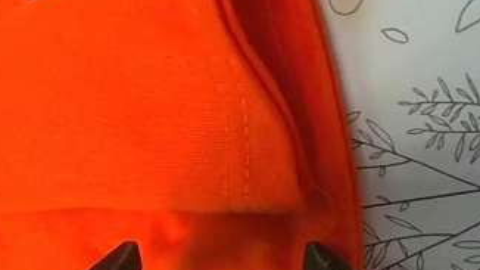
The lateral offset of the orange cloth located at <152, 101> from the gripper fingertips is 1.9 centimeters to the left.
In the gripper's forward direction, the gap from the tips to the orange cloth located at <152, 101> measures 3.5 centimeters.
